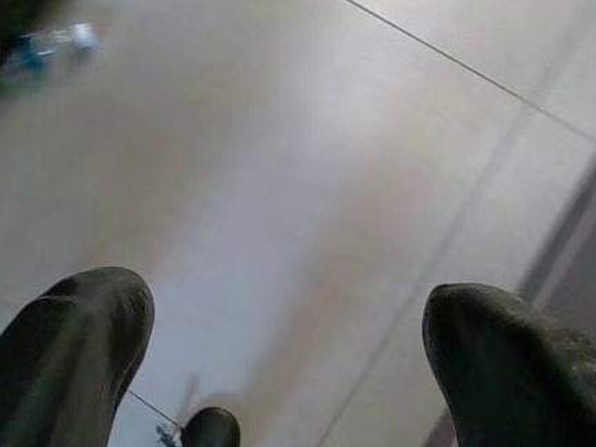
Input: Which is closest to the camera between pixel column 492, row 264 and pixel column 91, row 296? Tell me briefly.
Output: Pixel column 91, row 296, by the look of it.
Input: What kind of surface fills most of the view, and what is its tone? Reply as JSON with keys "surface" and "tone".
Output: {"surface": "tiled floor", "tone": "light grey-beige"}
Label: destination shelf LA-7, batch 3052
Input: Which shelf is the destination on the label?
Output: LA-7
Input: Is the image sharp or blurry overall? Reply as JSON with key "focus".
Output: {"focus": "blurry"}
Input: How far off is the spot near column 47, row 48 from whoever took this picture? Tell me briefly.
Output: Roughly 72.0 centimetres from the viewpoint.
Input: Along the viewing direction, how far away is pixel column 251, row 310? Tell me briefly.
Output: About 64.8 centimetres.
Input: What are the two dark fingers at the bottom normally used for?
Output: Gripping and picking up objects
